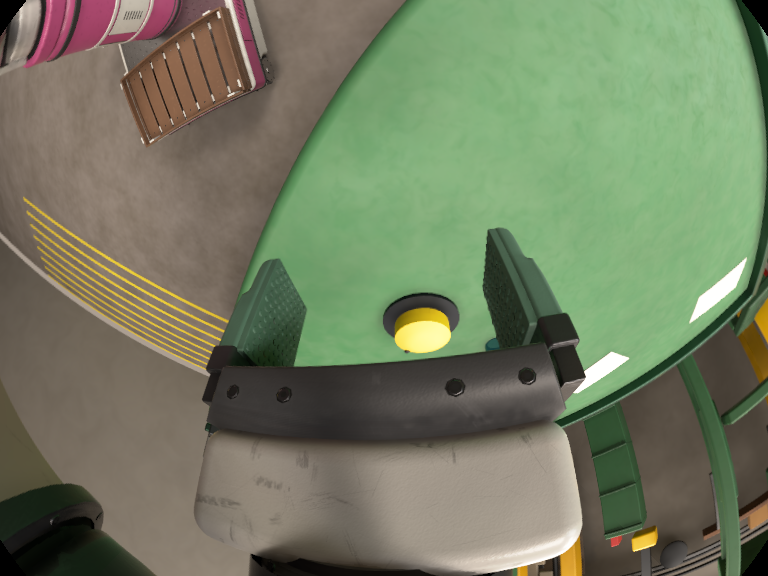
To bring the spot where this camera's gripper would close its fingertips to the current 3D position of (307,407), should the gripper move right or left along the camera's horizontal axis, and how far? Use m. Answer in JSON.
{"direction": "left", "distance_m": 0.020}

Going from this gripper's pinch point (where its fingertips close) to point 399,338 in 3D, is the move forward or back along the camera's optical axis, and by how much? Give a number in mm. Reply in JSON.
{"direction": "forward", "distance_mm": 345}

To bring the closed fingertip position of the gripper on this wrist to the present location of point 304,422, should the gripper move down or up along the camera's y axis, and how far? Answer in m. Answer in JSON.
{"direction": "down", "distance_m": 0.039}

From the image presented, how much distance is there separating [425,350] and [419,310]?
0.259 feet

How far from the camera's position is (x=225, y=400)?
66 mm

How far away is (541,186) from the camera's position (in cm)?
31.5

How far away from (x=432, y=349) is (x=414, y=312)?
0.083 meters

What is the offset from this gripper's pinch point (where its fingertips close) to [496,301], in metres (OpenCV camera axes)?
(0.047, 0.013, -0.021)

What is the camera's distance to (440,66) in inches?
8.72

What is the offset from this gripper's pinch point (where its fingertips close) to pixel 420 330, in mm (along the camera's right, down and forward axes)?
(60, 77, 321)

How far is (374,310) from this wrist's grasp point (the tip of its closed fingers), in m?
0.371

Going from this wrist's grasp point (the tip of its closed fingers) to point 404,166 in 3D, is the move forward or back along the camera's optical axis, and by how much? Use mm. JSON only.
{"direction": "forward", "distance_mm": 179}

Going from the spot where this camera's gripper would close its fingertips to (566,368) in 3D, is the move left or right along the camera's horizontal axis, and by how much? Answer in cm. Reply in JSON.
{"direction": "right", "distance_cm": 4.9}

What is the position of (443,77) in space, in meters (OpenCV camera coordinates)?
(0.063, -0.224, 0.230)

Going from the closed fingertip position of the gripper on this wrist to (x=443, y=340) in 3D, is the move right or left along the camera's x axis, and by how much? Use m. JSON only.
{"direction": "right", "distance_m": 0.104}

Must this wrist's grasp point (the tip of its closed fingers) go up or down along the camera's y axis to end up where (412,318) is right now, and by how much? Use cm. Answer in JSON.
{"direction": "down", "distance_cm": 5.8}

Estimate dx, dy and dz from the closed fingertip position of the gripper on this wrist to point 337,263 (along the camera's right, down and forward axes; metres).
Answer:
(-0.072, -0.031, 0.289)

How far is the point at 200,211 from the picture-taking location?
125.9 cm

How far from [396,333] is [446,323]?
0.088 meters

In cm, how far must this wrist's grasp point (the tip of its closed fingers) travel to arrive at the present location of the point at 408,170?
22.9
